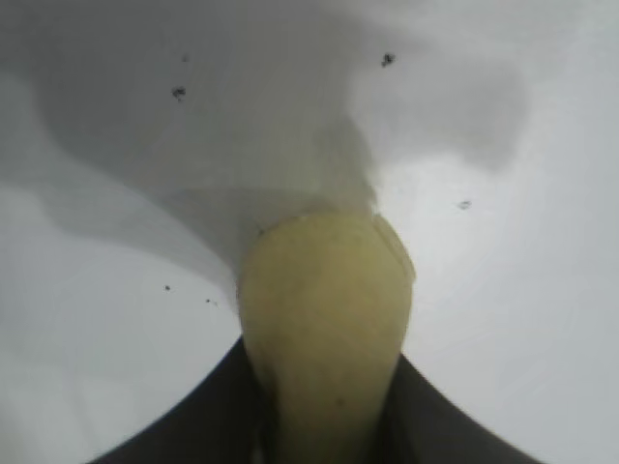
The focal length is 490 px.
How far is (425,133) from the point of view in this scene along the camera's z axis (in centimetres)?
12.1

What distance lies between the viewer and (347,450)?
0.268 ft

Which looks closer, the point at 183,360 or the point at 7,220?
the point at 7,220

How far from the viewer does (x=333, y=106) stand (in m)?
0.12

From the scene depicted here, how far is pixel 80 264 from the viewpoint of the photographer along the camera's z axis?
13.7cm

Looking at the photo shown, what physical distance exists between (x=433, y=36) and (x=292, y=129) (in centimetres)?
3.8

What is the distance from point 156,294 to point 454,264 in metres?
0.09

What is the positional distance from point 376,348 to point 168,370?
0.284ft

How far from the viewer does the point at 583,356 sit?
16.2 centimetres

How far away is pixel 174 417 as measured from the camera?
0.245 feet

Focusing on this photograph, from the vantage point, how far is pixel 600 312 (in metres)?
0.15

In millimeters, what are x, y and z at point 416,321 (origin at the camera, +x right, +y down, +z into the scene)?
(32, 31, 152)

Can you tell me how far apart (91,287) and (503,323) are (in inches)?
4.81

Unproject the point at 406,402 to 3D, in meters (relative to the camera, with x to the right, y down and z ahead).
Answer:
(0.015, 0.029, 0.081)

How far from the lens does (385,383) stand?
0.09 m

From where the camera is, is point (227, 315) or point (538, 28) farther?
point (227, 315)

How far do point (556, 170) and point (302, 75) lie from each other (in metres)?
0.07

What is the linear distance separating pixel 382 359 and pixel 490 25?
75 millimetres

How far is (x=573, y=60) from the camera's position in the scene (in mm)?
114

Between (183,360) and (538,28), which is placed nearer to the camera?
(538,28)

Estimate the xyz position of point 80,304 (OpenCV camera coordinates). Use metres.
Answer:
(-0.067, 0.024, 0.144)
